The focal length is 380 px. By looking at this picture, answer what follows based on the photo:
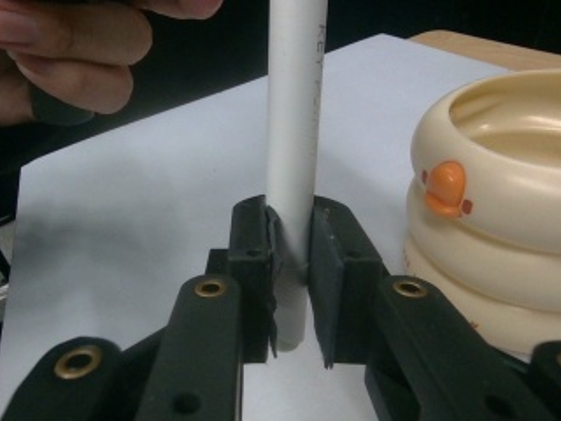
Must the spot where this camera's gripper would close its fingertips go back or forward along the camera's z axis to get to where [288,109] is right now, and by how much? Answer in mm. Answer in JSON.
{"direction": "back", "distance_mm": 34}

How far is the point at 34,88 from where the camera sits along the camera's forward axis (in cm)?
14.1

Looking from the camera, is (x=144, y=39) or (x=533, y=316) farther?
(x=533, y=316)

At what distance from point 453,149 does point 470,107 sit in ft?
0.191

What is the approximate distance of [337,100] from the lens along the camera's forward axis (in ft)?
1.362

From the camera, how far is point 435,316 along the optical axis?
0.210 feet

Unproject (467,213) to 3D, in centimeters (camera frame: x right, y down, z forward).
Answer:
(6.9, 0.1, 14.7)

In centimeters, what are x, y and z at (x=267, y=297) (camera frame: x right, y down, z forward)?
(-0.3, 1.7, 7.4)

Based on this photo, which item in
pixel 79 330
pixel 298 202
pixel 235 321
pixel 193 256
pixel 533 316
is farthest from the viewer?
pixel 193 256

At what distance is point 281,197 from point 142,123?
16.39 inches

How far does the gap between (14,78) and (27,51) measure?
0.150 feet

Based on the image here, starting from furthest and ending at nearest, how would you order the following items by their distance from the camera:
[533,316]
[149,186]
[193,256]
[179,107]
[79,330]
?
[179,107]
[149,186]
[193,256]
[79,330]
[533,316]

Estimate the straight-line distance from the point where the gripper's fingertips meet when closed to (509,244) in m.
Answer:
0.093

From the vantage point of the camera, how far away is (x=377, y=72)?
0.452 m

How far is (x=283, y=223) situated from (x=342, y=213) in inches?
0.55

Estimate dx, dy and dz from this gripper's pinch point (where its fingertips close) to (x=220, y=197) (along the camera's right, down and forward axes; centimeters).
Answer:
(-5.0, -1.7, 20.2)

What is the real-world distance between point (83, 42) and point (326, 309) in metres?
0.110

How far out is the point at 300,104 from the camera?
7.8cm

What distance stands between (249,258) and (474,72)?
42.4 cm

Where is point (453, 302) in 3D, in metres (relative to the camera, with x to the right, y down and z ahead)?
(0.079, 0.042, 0.182)

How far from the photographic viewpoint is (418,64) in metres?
0.452

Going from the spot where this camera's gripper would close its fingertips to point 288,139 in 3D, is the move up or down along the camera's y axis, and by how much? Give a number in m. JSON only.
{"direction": "up", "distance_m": 0.021}

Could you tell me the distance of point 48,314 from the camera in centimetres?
24.4

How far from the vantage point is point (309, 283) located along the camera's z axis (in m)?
0.093

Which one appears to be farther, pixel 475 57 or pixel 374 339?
pixel 475 57

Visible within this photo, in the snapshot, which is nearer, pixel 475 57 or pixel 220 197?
pixel 220 197

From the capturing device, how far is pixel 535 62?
0.445 m
